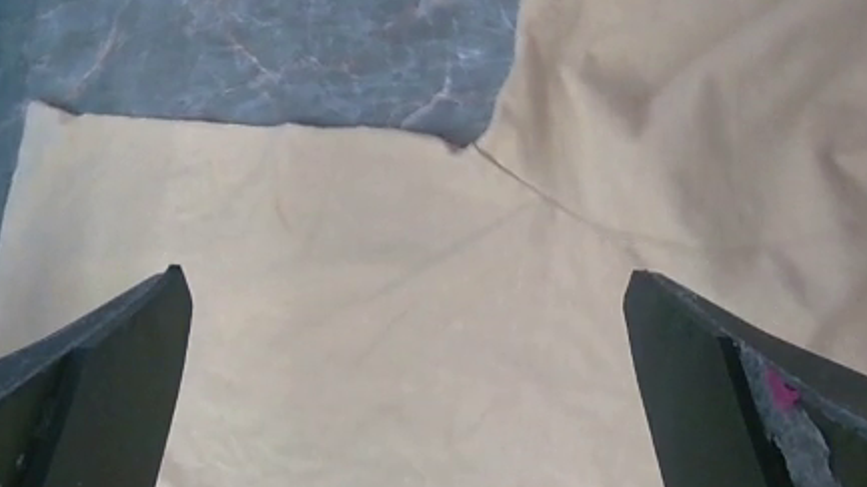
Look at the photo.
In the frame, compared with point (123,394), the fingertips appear higher.
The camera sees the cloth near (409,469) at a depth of 38.4 cm.
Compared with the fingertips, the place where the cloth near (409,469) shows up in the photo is lower.
